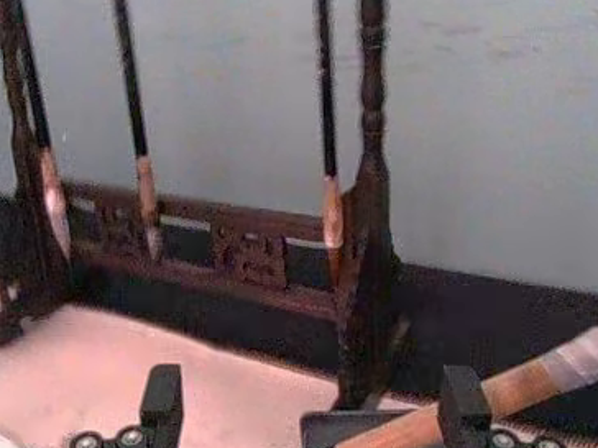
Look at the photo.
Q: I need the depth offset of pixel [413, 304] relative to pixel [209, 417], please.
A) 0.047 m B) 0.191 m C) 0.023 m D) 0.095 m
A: D)
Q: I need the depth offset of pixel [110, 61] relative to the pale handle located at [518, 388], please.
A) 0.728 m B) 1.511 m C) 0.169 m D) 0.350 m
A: D)
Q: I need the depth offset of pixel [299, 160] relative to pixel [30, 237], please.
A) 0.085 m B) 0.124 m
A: A)
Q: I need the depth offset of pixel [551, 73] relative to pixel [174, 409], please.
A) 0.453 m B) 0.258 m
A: B)
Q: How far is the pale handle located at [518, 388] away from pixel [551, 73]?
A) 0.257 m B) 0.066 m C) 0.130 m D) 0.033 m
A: A)
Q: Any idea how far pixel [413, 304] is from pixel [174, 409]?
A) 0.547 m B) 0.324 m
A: B)
